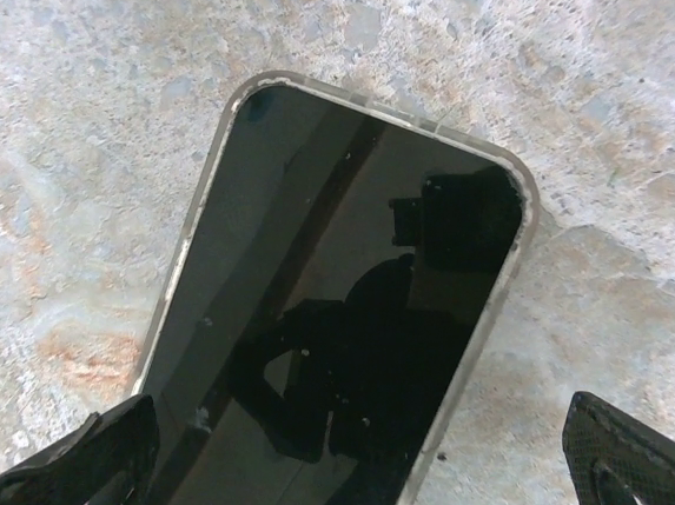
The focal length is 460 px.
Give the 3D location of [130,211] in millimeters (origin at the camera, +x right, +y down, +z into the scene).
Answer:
(-58, -12, 132)

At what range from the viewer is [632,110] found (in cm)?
9.6

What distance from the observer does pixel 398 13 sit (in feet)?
0.353

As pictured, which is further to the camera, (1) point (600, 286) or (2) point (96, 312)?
(2) point (96, 312)

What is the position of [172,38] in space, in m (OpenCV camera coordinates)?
(-0.044, -0.057, 0.124)

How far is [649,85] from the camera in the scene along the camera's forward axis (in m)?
0.095

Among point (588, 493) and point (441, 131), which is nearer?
point (588, 493)

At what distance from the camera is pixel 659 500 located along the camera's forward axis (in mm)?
65

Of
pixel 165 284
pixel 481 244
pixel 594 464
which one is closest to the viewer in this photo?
pixel 594 464

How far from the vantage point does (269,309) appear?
120 mm

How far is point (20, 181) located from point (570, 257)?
0.155m

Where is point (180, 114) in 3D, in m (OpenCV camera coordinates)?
(-0.042, -0.037, 0.125)

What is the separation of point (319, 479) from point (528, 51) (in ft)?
0.381

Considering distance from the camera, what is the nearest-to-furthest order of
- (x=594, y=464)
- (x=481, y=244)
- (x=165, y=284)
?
(x=594, y=464), (x=481, y=244), (x=165, y=284)

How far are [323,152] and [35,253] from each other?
0.314 ft

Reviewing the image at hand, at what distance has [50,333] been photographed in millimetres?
143

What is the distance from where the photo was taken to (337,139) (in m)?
0.113

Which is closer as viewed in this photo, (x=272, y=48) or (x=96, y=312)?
(x=272, y=48)

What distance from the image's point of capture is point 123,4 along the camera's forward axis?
12.7 centimetres

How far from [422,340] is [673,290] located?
5.6cm

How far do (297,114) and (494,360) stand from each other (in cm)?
7.7

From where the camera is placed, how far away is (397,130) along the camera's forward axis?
109 millimetres

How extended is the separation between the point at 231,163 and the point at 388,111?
1.68 inches
